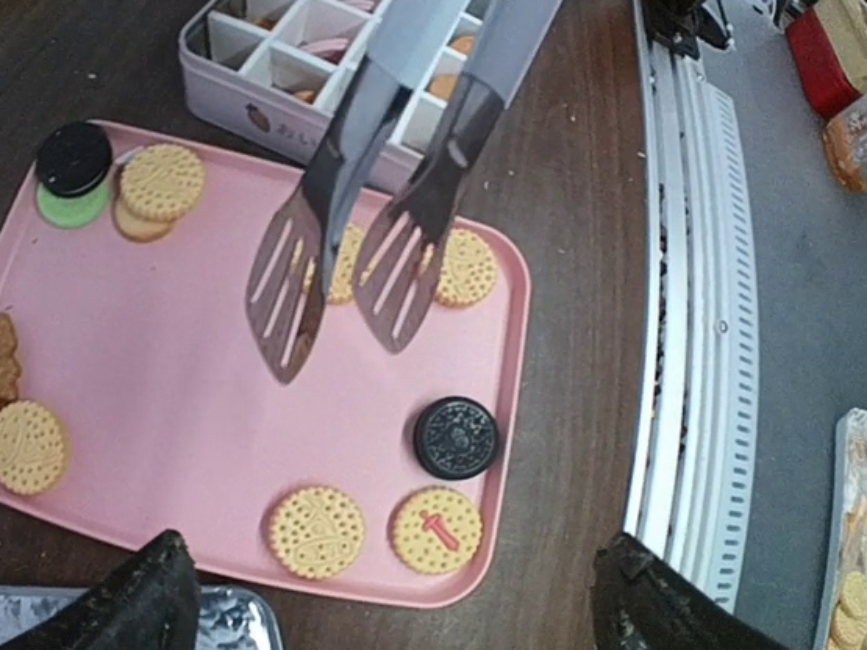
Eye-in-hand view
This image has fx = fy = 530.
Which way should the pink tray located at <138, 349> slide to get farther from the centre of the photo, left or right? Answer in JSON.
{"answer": "left"}

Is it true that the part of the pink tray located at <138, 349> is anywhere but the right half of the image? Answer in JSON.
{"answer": "yes"}

